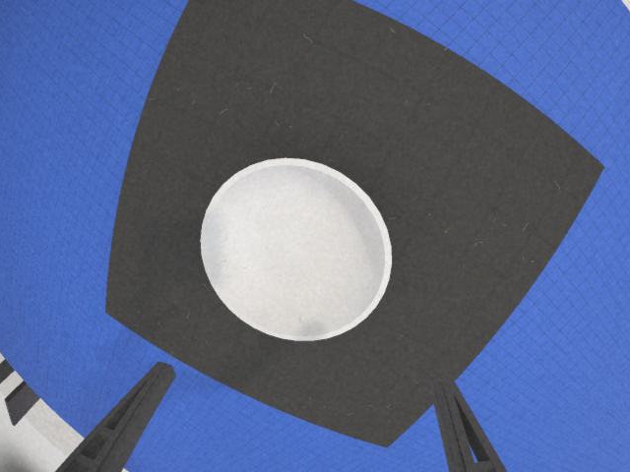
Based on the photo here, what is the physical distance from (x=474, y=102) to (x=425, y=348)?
0.474ft

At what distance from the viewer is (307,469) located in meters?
0.254

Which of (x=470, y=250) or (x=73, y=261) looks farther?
(x=73, y=261)

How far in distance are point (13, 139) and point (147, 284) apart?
188 mm

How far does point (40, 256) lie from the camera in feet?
0.739

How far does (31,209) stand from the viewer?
0.693 feet

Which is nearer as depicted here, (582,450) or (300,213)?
(300,213)

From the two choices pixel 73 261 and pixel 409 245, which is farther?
pixel 73 261

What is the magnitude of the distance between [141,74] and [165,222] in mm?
91

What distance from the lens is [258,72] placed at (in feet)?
0.494

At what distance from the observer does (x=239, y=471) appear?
0.275m

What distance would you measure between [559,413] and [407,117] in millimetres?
268

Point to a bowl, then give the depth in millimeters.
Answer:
(295, 249), 174 millimeters

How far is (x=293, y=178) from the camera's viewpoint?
15.4 centimetres

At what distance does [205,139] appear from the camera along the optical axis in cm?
16.6

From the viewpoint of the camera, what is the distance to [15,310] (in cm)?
26.6

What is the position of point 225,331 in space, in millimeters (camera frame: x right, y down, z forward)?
(-60, 62, 206)

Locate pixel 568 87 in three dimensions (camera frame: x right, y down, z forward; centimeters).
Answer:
(13.2, -8.1, 12.5)
